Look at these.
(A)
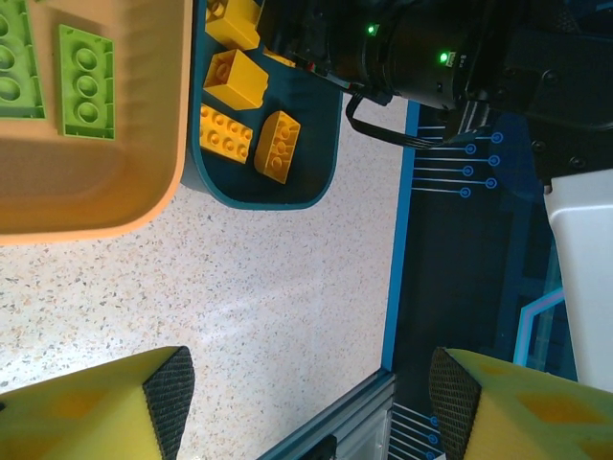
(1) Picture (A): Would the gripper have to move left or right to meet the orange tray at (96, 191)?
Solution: Left.
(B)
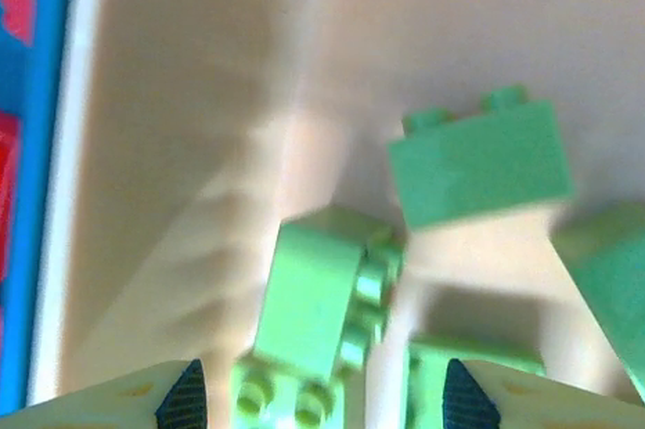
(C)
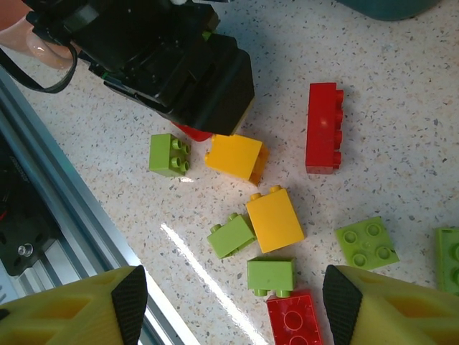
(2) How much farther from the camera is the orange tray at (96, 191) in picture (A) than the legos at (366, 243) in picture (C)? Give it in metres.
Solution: 0.060 m.
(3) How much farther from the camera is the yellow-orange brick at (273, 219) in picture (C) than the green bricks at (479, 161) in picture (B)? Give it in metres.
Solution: 0.095 m.
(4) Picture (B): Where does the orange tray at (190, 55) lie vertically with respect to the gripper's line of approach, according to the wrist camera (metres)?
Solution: Up: 0.047 m.
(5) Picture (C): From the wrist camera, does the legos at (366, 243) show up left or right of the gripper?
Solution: Right.
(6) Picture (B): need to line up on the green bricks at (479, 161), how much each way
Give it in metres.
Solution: Right: 0.030 m, up: 0.030 m.
